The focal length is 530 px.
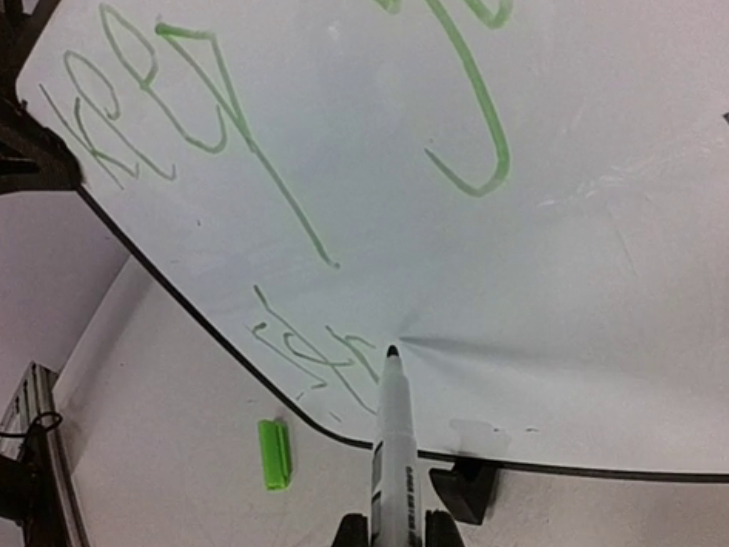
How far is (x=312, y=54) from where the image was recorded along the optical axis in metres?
0.088

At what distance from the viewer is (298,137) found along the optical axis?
0.106m

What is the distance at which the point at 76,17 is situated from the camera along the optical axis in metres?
0.105

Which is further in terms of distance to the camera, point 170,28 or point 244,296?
point 244,296

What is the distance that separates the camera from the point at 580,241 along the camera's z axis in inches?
3.66

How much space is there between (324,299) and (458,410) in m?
0.059

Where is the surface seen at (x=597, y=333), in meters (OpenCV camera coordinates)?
(0.052, 0.014, 0.110)

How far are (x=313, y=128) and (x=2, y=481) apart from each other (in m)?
0.506

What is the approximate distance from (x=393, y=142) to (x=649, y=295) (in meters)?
0.058

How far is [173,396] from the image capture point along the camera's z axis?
15.40 inches

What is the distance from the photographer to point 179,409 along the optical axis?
0.378 meters

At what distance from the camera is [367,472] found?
248 millimetres

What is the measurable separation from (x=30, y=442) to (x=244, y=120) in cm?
57.0

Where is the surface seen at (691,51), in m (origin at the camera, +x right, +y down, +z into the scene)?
(0.044, -0.030, 0.058)

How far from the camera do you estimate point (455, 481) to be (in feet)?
0.619

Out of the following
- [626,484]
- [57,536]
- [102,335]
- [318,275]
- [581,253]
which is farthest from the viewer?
[102,335]

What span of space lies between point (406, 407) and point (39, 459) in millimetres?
523

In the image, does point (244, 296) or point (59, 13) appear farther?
point (244, 296)

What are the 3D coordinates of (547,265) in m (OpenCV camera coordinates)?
(0.036, -0.001, 0.101)

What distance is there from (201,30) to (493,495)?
0.197m

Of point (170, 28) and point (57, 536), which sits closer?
point (170, 28)

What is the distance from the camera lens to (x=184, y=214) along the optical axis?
0.150 m

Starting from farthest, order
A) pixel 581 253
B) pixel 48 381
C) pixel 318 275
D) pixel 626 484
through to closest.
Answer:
pixel 48 381 → pixel 626 484 → pixel 318 275 → pixel 581 253
